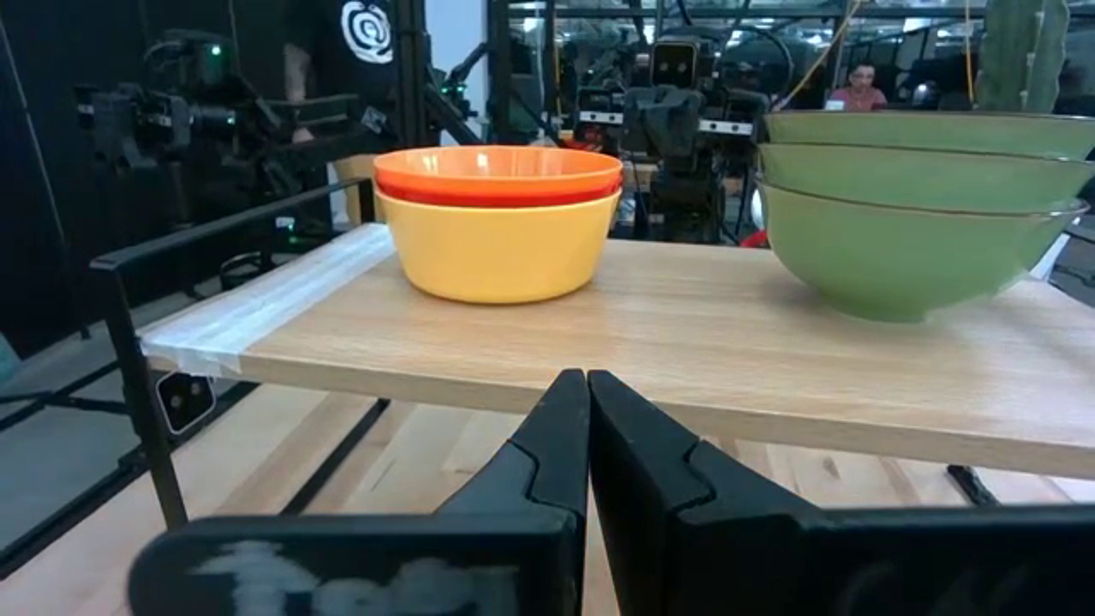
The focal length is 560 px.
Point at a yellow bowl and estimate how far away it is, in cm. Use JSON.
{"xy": [498, 248], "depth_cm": 23.3}
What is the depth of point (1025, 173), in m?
0.180
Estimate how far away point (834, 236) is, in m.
0.213
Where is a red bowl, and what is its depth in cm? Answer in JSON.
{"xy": [498, 194], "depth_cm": 22.6}
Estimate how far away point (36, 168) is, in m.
2.243
